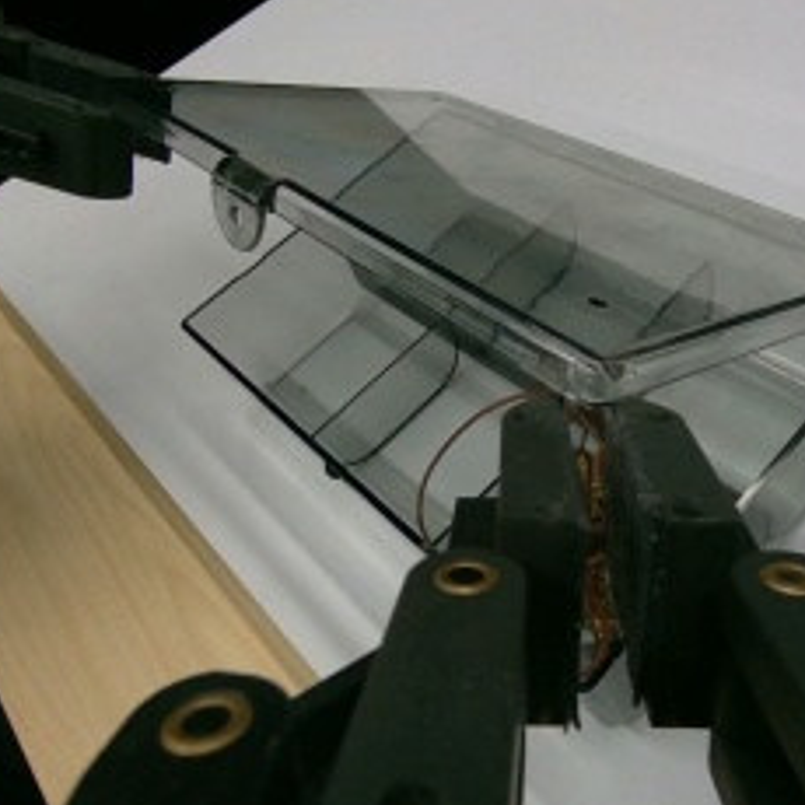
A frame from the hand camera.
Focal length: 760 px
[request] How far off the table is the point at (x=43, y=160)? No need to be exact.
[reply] About 11 cm.
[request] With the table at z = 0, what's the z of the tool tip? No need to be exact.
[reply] About 10 cm.
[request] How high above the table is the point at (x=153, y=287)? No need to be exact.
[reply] About 0 cm.
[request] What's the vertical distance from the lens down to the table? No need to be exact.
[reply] About 19 cm.
